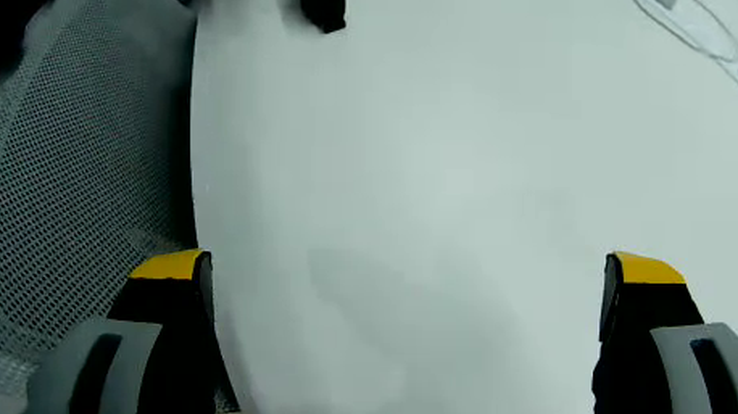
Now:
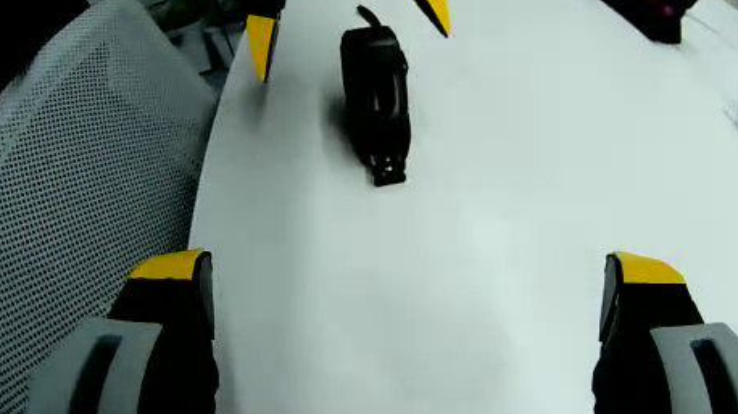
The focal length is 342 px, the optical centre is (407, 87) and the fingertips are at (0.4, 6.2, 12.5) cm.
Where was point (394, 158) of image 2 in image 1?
[335, 12]
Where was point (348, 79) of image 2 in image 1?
out of view
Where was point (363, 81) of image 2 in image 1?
out of view
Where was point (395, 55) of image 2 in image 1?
out of view
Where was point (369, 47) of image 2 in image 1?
out of view
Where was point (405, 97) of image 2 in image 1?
out of view
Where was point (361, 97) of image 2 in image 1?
out of view
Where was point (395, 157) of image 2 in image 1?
[337, 15]
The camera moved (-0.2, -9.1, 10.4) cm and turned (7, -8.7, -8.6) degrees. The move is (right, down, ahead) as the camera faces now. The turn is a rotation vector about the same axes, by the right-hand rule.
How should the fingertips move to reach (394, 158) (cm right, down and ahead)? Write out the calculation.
Same point in image 1: (335, 12)
Lens distortion: small
With the camera's turn undone = (335, 12) rotated by (-7, 8.7, 8.6) degrees = (397, 50)
Shift in y = 50 - 158 = -108 px
Pixels from centre = 50 - 87 = -37 px
Depth = (focal length * move down - pixels from centre * move ahead) / shift = (342 * (-9.1) - (-37) * 10.4) / (-108) = (-3112.2 - (-384.8)) / (-108) = -2727.4 / (-108) = 25.3 cm
Right of the camera ≈ -0.9 cm
Down from the camera ≈ 5.4 cm
Offset = (right, down, depth) - fingertips = (-0.9, 5.4, 25.3) - (0.4, 6.2, 12.5) = (-1.3, -0.8, 12.8) cm
Between the fingers? no
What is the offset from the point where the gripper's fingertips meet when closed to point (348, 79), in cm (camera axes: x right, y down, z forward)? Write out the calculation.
Same point in image 1: out of view, so can't triangulate
Depth by eye ≈ 24.4 cm
Right of the camera = (x - centre x) * depth / focal length = (348 - 407) * 24.4 / 342 = -4.2 cm
Down from the camera = (y - centre y) * depth / focal length = (79 - 87) * 24.4 / 342 = -0.6 cm
Offset = (right, down, depth) - fingertips = (-4.2, -0.6, 24.4) - (0.4, 6.2, 12.5) = (-4.6, -6.8, 11.9) cm
Between the fingers? no
